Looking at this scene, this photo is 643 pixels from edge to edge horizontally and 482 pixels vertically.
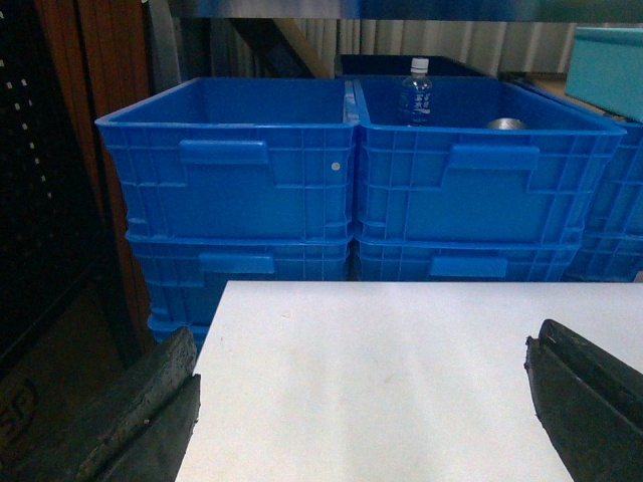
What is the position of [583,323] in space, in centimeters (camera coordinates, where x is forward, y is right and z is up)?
(49.1, 30.6, -9.0)

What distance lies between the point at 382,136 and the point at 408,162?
0.152 feet

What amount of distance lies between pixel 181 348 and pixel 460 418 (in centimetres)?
34.9

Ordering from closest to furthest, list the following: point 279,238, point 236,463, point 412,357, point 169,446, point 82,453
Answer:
1. point 82,453
2. point 169,446
3. point 236,463
4. point 412,357
5. point 279,238

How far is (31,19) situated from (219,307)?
0.653m

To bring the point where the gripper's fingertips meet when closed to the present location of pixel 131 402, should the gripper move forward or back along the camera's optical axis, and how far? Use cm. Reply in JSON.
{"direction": "back", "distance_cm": 2.5}

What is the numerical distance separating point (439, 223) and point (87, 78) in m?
0.760

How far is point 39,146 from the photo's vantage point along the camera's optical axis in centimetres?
76.6

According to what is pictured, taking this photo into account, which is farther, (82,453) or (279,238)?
(279,238)

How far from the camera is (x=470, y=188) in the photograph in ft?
1.670

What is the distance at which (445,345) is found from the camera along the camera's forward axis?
1.504 ft

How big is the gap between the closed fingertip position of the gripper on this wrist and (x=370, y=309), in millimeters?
414

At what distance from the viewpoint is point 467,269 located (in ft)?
1.821

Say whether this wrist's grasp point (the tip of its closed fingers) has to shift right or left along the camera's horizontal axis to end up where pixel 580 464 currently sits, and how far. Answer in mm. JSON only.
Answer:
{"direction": "right", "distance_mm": 43}

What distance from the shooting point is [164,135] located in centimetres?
47.3

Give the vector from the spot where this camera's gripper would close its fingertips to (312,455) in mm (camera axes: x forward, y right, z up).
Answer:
(241, -24, -151)

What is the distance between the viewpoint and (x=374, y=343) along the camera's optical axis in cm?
46.0

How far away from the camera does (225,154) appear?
18.56 inches

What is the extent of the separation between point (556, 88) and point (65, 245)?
1.010m

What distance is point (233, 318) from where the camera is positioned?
491 millimetres

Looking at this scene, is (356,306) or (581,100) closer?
(356,306)

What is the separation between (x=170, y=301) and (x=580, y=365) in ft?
1.956

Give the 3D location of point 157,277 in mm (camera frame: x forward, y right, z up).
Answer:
(580, -248, -40)

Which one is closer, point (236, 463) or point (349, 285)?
point (236, 463)

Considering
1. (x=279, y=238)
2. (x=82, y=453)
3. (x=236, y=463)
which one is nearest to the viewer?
(x=82, y=453)

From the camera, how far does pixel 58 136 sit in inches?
31.35

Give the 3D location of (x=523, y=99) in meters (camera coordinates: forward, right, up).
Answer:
(0.735, 0.350, 0.274)
